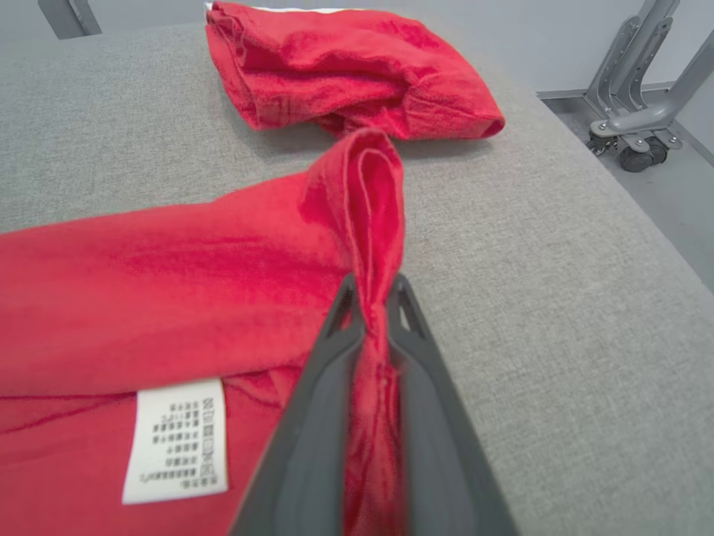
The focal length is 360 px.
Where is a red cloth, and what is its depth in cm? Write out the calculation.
Position in the image: (352, 69)
Opposite edges: (216, 65), (482, 80)
Apparent span = √((482 - 216)² + (80 - 65)²) = 266 px
True span ≈ 13.7 cm
Depth = focal length · true span / apparent span = 360 · 13.7 / 266 = 18.5 cm
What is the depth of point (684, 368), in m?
0.15
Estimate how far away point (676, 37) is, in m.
0.75
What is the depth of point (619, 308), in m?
0.16
